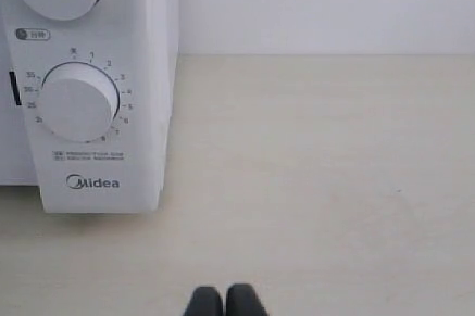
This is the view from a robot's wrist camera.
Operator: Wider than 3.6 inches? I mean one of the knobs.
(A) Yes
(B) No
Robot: B
